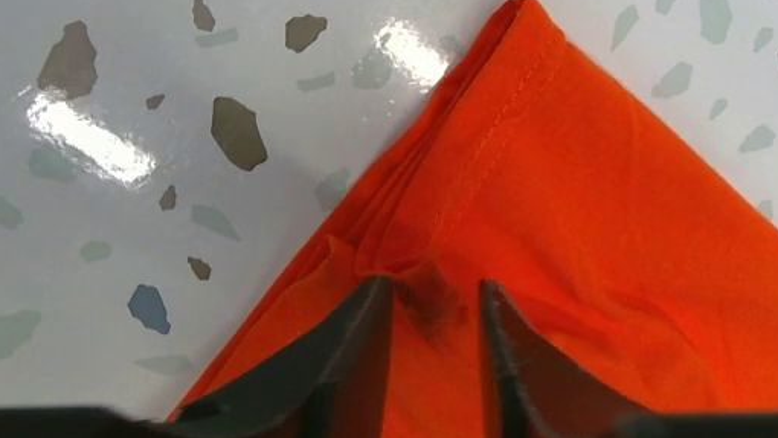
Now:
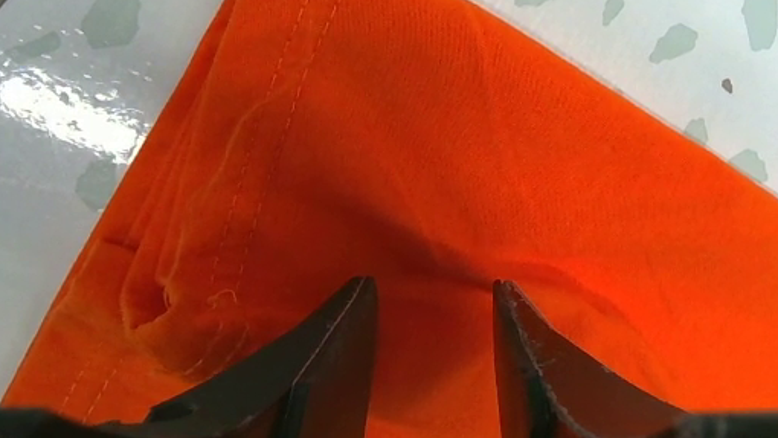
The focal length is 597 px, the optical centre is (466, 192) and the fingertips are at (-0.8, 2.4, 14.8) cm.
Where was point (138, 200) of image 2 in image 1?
[360, 208]
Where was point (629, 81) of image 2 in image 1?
[722, 164]
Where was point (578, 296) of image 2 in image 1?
[667, 329]
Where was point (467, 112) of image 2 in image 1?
[613, 173]
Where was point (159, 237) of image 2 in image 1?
[377, 238]
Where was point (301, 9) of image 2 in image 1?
[522, 83]
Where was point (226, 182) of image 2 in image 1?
[435, 204]
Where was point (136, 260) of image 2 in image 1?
[358, 252]
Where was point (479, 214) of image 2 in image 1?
[606, 254]
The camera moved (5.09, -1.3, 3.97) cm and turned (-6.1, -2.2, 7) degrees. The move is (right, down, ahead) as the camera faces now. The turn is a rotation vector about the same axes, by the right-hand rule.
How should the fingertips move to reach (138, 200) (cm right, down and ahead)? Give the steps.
Match in image 1: (360, 208)
Lens distortion: small
With the camera's turn undone = (360, 208) rotated by (6.1, 2.2, -7) degrees = (382, 156)
Disparity in x = 382 - 138 = 244 px
Pixels from centre = 382 - 466 = -84 px
Depth = (focal length * move right - pixels from centre * move ahead) / disparity = (597 * 5.09 - (-84) * 3.97) / 244 = (3038.73 - (-333.48)) / 244 = 3372.21 / 244 = 13.8 cm
Right of the camera = (x - centre x) * depth / focal length = (138 - 466) * 13.8 / 597 = -7.6 cm
Down from the camera = (y - centre y) * depth / focal length = (200 - 192) * 13.8 / 597 = 0.2 cm
From the fingertips = (right, down, depth) - fingertips = (-7.6, 0.2, 13.8) - (-0.8, 2.4, 14.8) = (-6.8, -2.2, -1.0) cm
Would the fingertips close on that exact spot? no
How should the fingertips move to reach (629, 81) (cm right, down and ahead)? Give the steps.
Match in image 1: (722, 164)
Lens distortion: small
With the camera's turn undone = (722, 164) rotated by (6.1, 2.2, -7) degrees = (744, 65)
Disparity in x = 744 - 629 = 115 px
Pixels from centre = 744 - 466 = 278 px
Depth = (focal length * move right - pixels from centre * move ahead) / disparity = (597 * 5.09 - 278 * 3.97) / 115 = (3038.73 - 1103.66) / 115 = 1935.07 / 115 = 16.8 cm
Right of the camera = (x - centre x) * depth / focal length = (629 - 466) * 16.8 / 597 = 4.6 cm
Down from the camera = (y - centre y) * depth / focal length = (81 - 192) * 16.8 / 597 = -3.1 cm
From the fingertips = (right, down, depth) - fingertips = (4.6, -3.1, 16.8) - (-0.8, 2.4, 14.8) = (5.4, -5.5, 2.0) cm
Would the fingertips close on that exact spot? no
